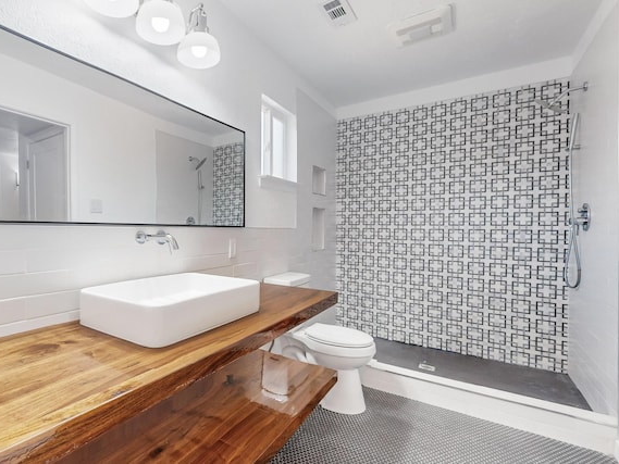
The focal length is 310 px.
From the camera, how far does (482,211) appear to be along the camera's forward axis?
2658mm

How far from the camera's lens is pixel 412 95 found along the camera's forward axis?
9.55 ft

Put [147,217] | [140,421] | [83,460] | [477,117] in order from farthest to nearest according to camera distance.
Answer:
[477,117] > [147,217] > [140,421] > [83,460]

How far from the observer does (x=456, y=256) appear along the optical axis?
9.03 ft

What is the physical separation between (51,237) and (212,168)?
2.76 feet

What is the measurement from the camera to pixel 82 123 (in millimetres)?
1139

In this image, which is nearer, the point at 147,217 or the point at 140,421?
the point at 140,421

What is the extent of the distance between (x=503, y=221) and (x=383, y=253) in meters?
1.02

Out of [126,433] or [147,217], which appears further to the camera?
[147,217]

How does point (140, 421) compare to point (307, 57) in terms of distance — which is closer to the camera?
point (140, 421)

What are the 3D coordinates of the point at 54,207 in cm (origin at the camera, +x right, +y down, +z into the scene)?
(-88, -9, 105)

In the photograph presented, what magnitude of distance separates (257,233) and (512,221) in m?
2.04

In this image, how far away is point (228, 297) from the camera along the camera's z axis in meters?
1.06

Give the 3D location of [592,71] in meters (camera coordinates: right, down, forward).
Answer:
(1.74, -0.99, 1.98)

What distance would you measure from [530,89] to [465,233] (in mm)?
1214

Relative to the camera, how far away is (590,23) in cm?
199

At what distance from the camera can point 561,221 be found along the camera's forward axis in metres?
2.40

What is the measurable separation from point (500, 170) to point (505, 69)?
2.63 ft

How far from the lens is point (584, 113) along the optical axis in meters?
2.10

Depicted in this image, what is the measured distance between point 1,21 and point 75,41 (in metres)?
0.20

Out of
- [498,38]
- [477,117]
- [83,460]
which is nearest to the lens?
[83,460]

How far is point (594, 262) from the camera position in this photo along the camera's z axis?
6.27ft

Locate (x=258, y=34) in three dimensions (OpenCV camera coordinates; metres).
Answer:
(-0.34, -1.31, 2.05)
